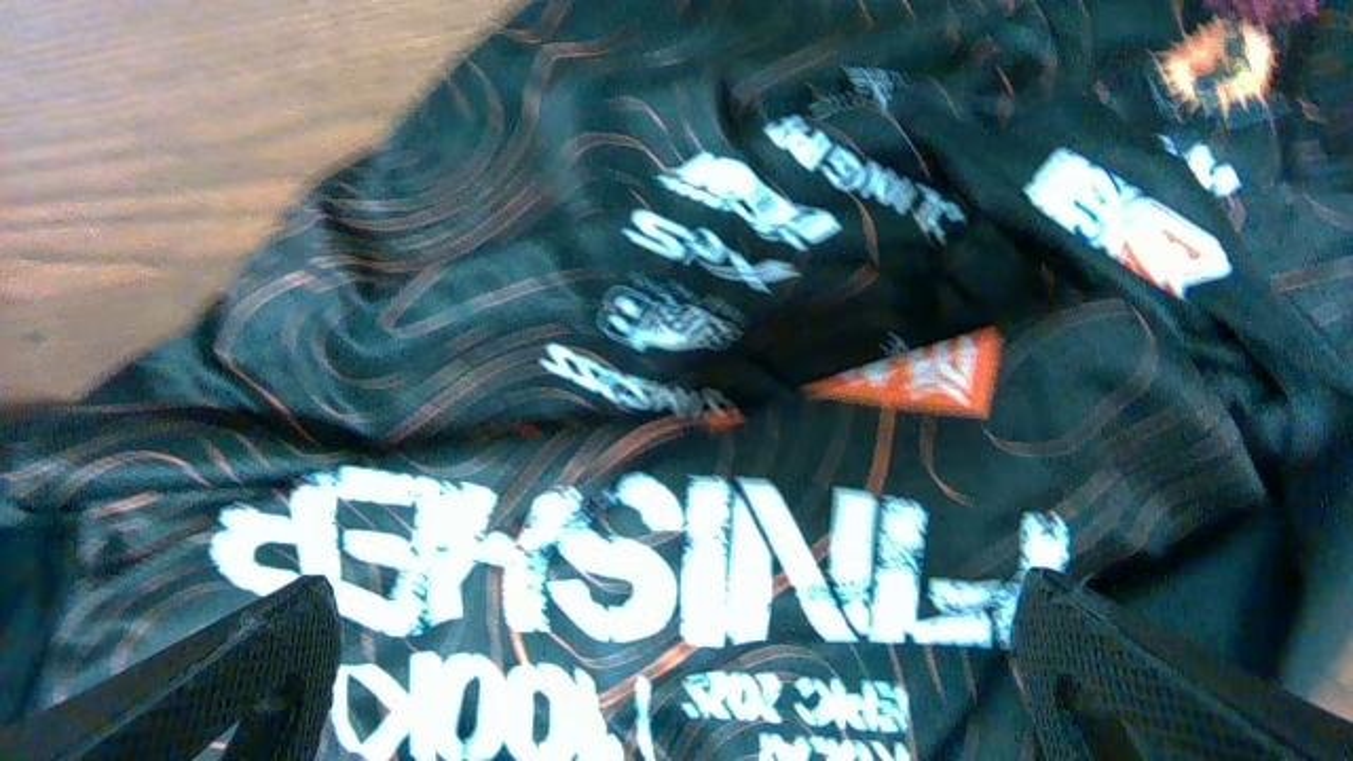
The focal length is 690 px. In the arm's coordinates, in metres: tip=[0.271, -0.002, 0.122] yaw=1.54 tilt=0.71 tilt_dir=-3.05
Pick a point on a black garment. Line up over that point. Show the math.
Black garment: pixel (425, 390)
Spot straight below the gripper: (714, 595)
Gap right in the image ≈ -0.104 m
Gap up in the image ≈ 0.070 m
Image right, in the arm's axes = (cos(yaw), sin(yaw)) = (cos(1.54), sin(1.54)) = (0.031, 1.000)
Image up, in the arm's axes = (-sin(yaw), cos(yaw)) = (-1.000, 0.031)
Move = gap right · image right + gap up · image up = -0.104 · (0.031, 1.000) + 0.070 · (-1.000, 0.031) = (-0.073, -0.102) m
Goal = tip + move = (0.271, -0.002) + (-0.073, -0.102) = (0.198, -0.104) m
Distance to move = √((-0.073)² + (-0.102)²) = 0.125 m
Already lined up (within 0.02 m)? 0.125 ≥ 0.02, so no
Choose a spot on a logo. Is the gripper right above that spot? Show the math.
Logo: pixel (715, 180)
Spot straight below the gripper: (714, 595)
Gap right in the image ≈ 0.002 m
Gap up in the image ≈ 0.148 m
Image right, in the arm's axes = (cos(yaw), sin(yaw)) = (cos(1.54), sin(1.54)) = (0.031, 1.000)
Image up, in the arm's axes = (-sin(yaw), cos(yaw)) = (-1.000, 0.031)
Move = gap right · image right + gap up · image up = 0.002 · (0.031, 1.000) + 0.148 · (-1.000, 0.031) = (-0.148, 0.007) m
Goal = tip + move = (0.271, -0.002) + (-0.148, 0.007) = (0.123, 0.005) m
Distance to move = √((-0.148)² + 0.007²) = 0.148 m
Lined up (within 0.02 m)? 0.148 ≥ 0.02, so no
